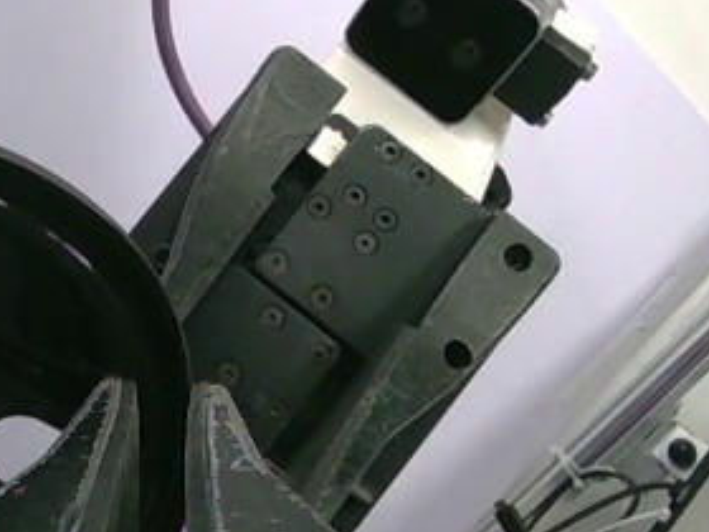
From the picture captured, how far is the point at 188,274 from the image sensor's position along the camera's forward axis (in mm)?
212

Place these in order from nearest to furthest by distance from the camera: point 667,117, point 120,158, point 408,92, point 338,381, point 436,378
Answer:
1. point 436,378
2. point 338,381
3. point 408,92
4. point 120,158
5. point 667,117

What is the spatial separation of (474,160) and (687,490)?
57.4 cm

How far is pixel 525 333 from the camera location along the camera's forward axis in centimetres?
92.0

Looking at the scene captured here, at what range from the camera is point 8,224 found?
0.427ft

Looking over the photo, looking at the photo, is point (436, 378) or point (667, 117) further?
point (667, 117)

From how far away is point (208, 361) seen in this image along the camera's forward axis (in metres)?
0.249

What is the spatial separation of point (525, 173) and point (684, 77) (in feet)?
0.569

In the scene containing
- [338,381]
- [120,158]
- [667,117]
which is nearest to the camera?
[338,381]

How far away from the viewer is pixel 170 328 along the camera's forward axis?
0.138m

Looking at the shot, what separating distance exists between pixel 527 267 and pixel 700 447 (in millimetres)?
651

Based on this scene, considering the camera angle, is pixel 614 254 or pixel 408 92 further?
pixel 614 254

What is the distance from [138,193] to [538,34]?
622 mm

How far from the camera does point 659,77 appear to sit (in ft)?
3.002

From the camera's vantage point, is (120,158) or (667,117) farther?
(667,117)

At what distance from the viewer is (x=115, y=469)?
10.3 cm

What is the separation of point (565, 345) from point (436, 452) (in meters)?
0.150

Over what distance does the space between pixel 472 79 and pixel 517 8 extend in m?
0.022

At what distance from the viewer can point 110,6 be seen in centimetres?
82.1

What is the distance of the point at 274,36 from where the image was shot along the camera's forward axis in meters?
0.841

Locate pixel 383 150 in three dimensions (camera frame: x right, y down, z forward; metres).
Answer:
(0.007, -0.029, 0.258)

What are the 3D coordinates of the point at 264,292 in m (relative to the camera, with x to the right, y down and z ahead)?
(-0.023, 0.007, 0.252)

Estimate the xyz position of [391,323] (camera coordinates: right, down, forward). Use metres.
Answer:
(0.009, 0.014, 0.255)
